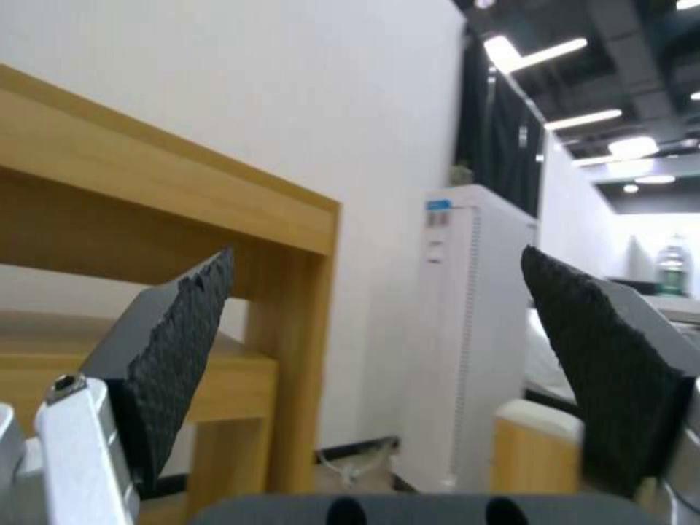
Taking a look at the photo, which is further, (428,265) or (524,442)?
(428,265)

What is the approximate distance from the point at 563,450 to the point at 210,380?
88.2 cm

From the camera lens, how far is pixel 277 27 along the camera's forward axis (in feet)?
4.369

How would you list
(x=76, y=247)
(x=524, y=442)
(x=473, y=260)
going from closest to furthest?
(x=76, y=247) → (x=524, y=442) → (x=473, y=260)

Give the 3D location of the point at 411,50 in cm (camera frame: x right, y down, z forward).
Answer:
(31.2, -81.4, 181.3)

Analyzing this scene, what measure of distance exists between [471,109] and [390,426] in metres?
1.440

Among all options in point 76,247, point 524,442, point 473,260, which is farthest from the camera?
point 473,260

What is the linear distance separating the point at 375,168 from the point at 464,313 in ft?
2.233

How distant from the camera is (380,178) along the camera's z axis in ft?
5.574

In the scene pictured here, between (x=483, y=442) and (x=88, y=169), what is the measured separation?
1.341 meters

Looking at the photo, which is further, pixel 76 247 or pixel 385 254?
pixel 385 254

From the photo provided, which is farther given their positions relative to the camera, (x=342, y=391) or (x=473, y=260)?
(x=342, y=391)

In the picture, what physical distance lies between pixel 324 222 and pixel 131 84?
778 mm

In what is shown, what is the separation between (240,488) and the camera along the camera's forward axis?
75.1 centimetres

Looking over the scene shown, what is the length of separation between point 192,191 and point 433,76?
1679 millimetres

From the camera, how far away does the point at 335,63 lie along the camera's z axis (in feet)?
4.961

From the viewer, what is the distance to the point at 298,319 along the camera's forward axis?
81.1 centimetres

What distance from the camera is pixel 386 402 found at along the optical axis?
175.6 cm

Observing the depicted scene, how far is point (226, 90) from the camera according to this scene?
1.237 m

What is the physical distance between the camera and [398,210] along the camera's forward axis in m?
1.775

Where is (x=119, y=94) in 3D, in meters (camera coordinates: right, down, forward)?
(-0.687, -0.373, 1.044)

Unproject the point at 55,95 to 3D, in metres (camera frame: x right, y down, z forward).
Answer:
(-0.383, -0.162, 0.454)

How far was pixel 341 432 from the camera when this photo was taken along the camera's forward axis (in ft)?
5.196
